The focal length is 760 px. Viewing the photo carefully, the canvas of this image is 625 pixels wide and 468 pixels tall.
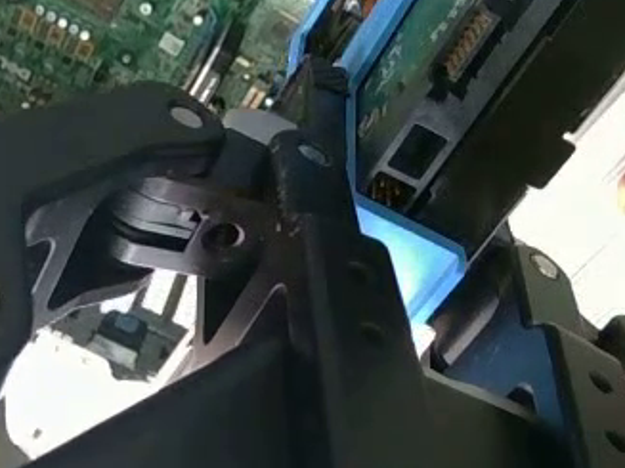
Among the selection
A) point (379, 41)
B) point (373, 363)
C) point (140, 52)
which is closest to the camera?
point (373, 363)

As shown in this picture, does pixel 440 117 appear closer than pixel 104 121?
No

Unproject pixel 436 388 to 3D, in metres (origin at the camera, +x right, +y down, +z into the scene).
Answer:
(0.015, 0.018, 0.089)

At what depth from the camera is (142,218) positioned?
0.109 m

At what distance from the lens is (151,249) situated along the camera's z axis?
0.371 ft

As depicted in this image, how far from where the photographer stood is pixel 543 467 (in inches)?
3.40

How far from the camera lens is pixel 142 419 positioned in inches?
2.77

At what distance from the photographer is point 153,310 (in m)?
0.454

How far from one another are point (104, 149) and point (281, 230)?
0.083 feet

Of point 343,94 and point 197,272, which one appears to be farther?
point 343,94

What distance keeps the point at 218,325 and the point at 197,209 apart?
0.017 meters

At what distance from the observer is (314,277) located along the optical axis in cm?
8.5

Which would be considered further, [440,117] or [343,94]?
[343,94]

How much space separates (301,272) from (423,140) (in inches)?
1.76

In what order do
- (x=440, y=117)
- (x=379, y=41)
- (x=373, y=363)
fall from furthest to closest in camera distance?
(x=379, y=41) > (x=440, y=117) > (x=373, y=363)

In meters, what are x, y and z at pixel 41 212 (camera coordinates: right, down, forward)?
(-0.030, -0.002, 0.085)

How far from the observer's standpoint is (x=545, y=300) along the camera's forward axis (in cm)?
11.7

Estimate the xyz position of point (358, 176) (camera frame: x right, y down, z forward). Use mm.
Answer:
(8, -10, 132)

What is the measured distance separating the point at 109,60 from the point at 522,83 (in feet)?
1.308

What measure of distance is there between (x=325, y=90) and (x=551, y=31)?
0.051 m

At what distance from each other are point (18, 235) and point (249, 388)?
1.10 inches

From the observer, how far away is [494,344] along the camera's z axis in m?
0.119

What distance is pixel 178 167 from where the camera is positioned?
0.351ft
